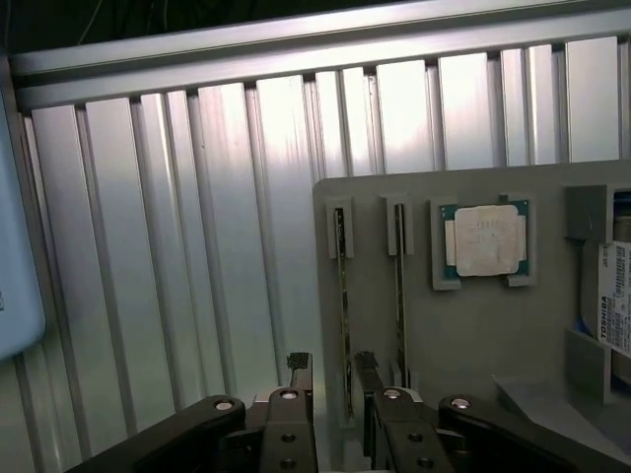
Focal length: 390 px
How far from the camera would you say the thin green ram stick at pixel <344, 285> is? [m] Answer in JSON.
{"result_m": 0.253}
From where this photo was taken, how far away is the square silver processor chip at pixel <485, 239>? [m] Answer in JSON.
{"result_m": 0.238}
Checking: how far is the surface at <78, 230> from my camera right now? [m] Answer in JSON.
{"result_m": 0.275}
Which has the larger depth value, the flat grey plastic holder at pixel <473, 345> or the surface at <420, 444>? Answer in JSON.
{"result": "flat grey plastic holder at pixel <473, 345>"}
